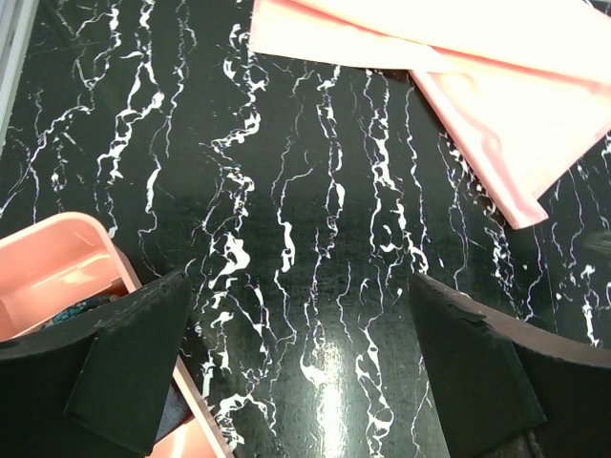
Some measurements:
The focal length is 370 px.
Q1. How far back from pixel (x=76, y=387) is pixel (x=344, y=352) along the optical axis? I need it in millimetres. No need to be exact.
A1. Around 292 mm

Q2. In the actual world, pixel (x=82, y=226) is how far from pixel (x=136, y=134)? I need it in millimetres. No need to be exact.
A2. Around 143 mm

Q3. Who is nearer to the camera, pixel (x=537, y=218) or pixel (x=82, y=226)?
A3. Pixel (x=82, y=226)

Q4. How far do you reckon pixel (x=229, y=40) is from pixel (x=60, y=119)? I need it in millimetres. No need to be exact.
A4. Around 205 mm

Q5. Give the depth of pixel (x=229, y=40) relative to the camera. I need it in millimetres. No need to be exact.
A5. Around 437 mm

